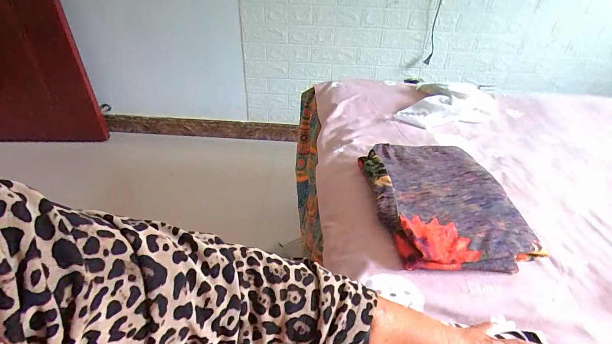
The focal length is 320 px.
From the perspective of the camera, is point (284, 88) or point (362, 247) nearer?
point (362, 247)

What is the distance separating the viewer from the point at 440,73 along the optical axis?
152.5 centimetres

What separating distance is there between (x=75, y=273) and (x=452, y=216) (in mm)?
485

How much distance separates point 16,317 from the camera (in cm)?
16.6

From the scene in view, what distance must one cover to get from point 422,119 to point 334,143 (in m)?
0.253

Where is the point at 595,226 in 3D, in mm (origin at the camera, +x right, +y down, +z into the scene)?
(505, 94, 555)

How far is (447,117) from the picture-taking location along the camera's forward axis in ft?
2.733

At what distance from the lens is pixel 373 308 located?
0.989 feet

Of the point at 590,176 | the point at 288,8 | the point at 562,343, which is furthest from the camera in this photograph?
the point at 288,8

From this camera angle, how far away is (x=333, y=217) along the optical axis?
0.570 metres

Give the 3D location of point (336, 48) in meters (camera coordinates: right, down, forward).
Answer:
(0.143, -0.585, 1.508)

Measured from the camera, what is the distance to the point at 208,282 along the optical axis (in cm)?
24.7

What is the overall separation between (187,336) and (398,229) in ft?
1.109

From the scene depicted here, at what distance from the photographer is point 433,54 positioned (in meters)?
1.453

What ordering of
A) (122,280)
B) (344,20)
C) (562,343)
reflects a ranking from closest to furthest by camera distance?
1. (122,280)
2. (562,343)
3. (344,20)

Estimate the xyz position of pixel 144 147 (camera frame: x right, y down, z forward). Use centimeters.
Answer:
(-80.9, -12.1, 159.7)

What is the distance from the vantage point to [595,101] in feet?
3.274

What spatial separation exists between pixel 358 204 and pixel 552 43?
1.414 m

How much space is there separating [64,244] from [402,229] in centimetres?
41.4

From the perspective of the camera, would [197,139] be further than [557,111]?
Yes

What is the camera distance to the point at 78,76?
1.262m

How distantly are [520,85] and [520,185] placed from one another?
1.164 metres

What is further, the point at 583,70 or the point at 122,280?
the point at 583,70
